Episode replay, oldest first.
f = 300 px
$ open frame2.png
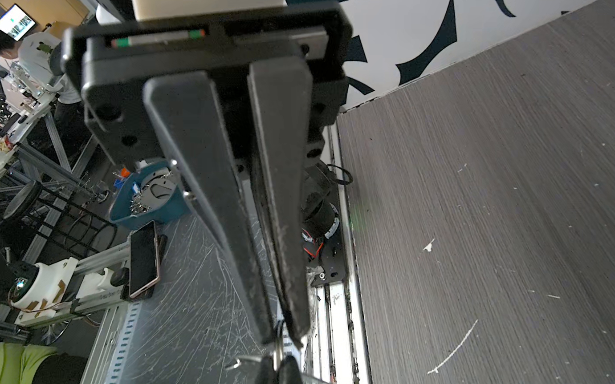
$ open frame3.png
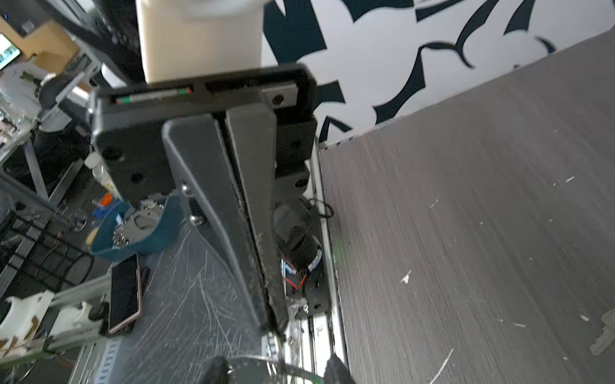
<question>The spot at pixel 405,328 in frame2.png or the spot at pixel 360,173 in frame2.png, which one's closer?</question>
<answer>the spot at pixel 405,328 in frame2.png</answer>
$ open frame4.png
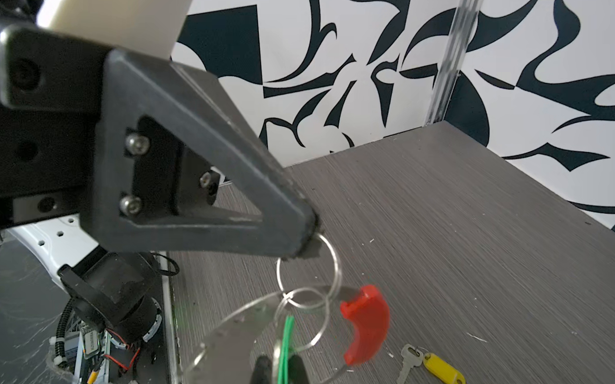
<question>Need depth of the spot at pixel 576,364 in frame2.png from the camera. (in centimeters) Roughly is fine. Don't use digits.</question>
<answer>thirty centimetres</answer>
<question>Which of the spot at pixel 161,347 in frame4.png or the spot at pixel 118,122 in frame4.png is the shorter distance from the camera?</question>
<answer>the spot at pixel 118,122 in frame4.png</answer>
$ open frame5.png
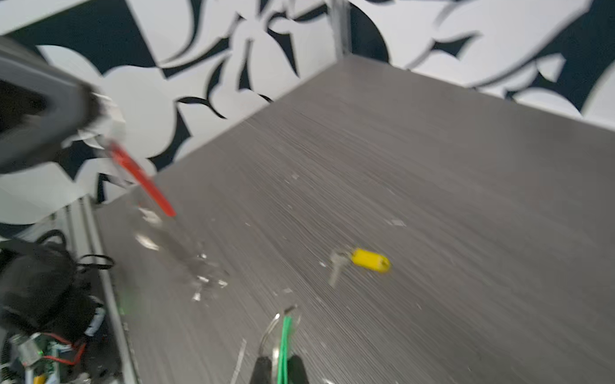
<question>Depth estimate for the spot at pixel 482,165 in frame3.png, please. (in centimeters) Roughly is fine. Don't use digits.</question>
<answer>fifty centimetres</answer>
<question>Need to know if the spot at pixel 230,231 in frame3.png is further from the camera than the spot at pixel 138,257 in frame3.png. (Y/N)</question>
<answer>N</answer>
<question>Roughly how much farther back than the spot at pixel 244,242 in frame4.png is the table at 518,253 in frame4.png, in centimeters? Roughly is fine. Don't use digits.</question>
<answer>forty-two centimetres</answer>
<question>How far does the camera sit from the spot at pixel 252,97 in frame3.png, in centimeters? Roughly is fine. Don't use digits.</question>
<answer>twelve centimetres</answer>
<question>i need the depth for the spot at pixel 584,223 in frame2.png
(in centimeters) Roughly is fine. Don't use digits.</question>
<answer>thirty-six centimetres</answer>
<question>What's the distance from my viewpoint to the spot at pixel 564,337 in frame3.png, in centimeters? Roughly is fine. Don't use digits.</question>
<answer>thirty-four centimetres</answer>
